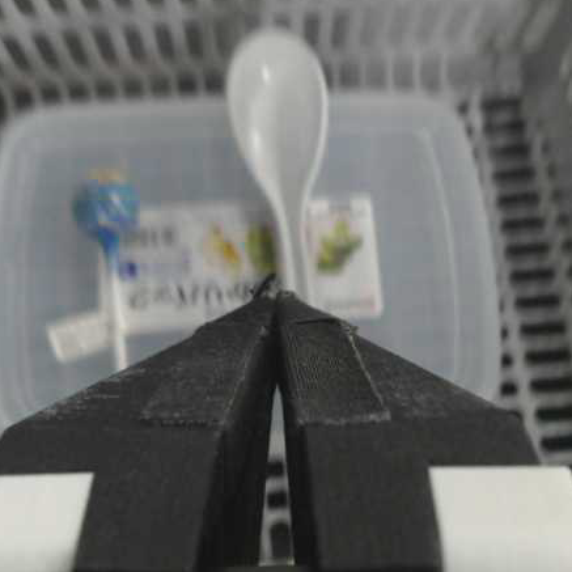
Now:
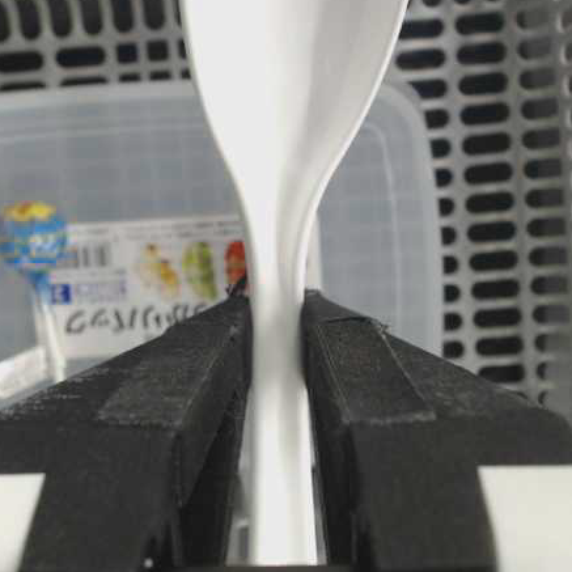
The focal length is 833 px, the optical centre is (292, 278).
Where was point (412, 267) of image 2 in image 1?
[464, 256]
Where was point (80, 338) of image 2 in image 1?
[143, 313]
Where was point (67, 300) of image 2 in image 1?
[133, 276]
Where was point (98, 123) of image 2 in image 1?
[174, 127]
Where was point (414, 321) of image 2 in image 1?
[469, 304]
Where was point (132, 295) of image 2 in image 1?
[196, 272]
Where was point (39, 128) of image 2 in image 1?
[121, 131]
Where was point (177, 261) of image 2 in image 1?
[239, 242]
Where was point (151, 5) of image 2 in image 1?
[215, 85]
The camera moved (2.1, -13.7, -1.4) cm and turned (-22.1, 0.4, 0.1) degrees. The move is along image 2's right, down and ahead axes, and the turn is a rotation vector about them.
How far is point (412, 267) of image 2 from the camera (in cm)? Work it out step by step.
Match in image 1: (464, 256)
Lens distortion: small
Corrected for the turn = (464, 256) rotated by (22.1, -0.4, -0.1) degrees = (473, -86)
Parallax in y = -86 - 267 = -353 px
Pixels from centre = -86 - 278 = -364 px
Depth = (focal length * move down - pixels from centre * move ahead) / parallax = (833 * (-13.7) - (-364) * (-1.4)) / (-353) = (-11412.1 - 509.6) / (-353) = -11921.7 / (-353) = 33.8 cm
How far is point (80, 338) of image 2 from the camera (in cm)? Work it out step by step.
Match in image 1: (143, 313)
Lens distortion: small
Corrected for the turn = (143, 313) rotated by (22.1, -0.4, -0.1) degrees = (127, -20)
Parallax in y = -20 - 338 = -358 px
Pixels from centre = -20 - 278 = -298 px
Depth = (focal length * move down - pixels from centre * move ahead) / parallax = (833 * (-13.7) - (-298) * (-1.4)) / (-358) = (-11412.1 - 417.2) / (-358) = -11829.3 / (-358) = 33.0 cm
